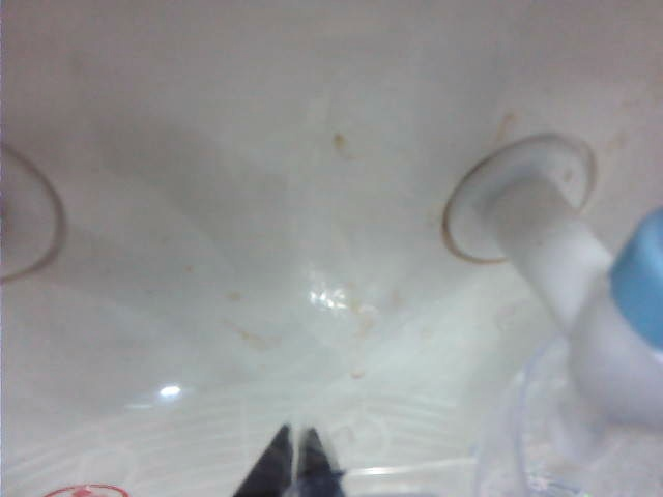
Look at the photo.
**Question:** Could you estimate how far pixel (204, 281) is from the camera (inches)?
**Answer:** 3.7

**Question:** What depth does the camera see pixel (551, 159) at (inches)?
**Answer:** 3.7

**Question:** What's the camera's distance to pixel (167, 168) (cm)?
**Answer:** 7.7

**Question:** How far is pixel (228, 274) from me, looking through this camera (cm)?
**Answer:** 9.5

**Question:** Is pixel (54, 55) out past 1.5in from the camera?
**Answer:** yes

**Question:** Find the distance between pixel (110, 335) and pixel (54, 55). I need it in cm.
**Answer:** 5.7

